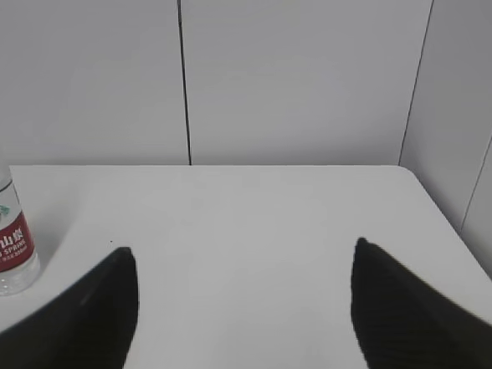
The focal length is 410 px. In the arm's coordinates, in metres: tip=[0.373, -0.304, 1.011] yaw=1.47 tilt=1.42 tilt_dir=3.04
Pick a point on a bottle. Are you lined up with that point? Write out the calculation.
Bottle: at (4, 235)
Going straight down, the gripper lands: below the image
Gap right in the image ≈ -0.232 m
Gap up in the image ≈ 0.238 m
Image right, in the arm's axes = (cos(yaw), sin(yaw)) = (cos(1.47), sin(1.47)) = (0.101, 0.995)
Image up, in the arm's axes = (-sin(yaw), cos(yaw)) = (-0.995, 0.101)
Move = gap right × image right + gap up × image up = -0.232 × (0.101, 0.995) + 0.238 × (-0.995, 0.101) = (-0.260, -0.207) m
Target = tip + move = (0.373, -0.304) + (-0.260, -0.207) = (0.113, -0.511) m
Distance to move = √((-0.260)² + (-0.207)²) = 0.332 m
Lined up (within 0.02 m)? 0.332 ≥ 0.02, so no
